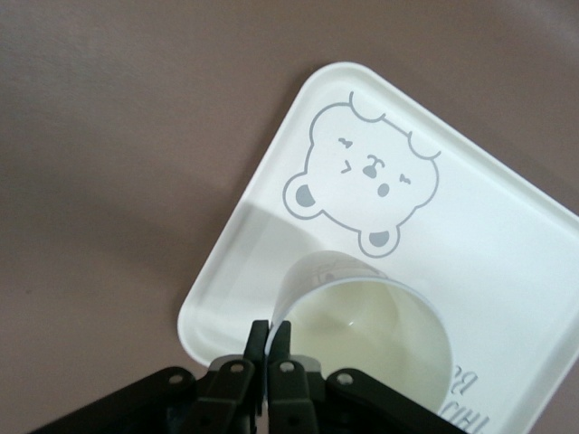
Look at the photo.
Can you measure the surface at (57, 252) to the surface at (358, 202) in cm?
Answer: Approximately 19.7 centimeters
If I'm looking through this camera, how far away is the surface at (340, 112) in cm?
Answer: Approximately 22.6 centimeters
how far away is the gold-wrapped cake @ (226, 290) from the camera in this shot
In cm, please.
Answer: Not found
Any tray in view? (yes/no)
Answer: Yes
